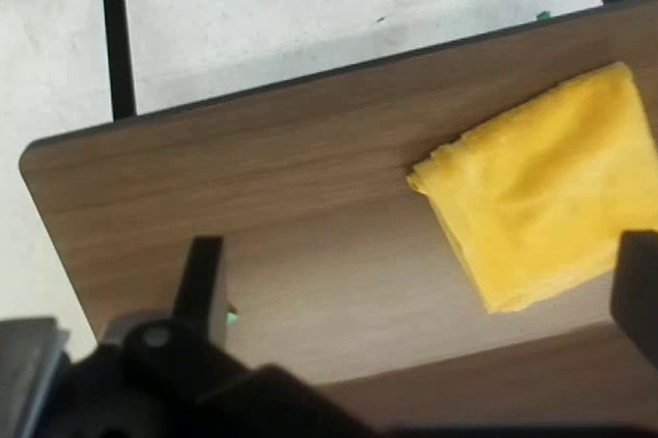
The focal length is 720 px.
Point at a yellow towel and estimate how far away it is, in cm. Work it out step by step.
Location: (548, 180)
Endpoints: (449, 238), (654, 145)
Span in pixels = √((654 − 449)² + (238 − 145)²) = 225 px
Actual span ≈ 16.8 cm
Distance = focal length × actual span ÷ span in pixels = 720 × 16.8 ÷ 225 = 53.8 cm
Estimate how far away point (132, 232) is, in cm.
56.7
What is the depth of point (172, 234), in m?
0.570
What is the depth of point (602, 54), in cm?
52.9
